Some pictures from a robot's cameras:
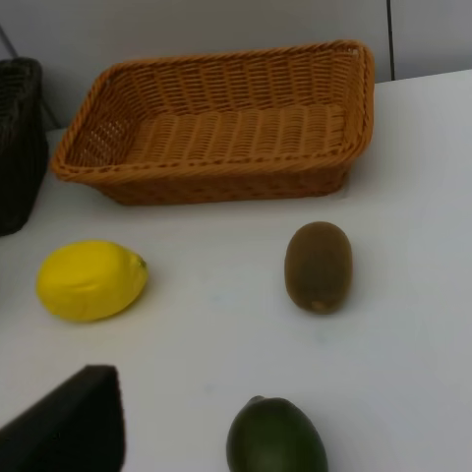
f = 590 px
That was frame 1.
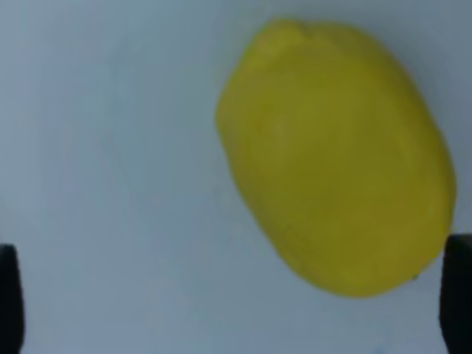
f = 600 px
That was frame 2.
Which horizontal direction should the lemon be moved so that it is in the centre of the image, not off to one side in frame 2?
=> Left
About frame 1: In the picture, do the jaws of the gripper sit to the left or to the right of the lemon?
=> Right
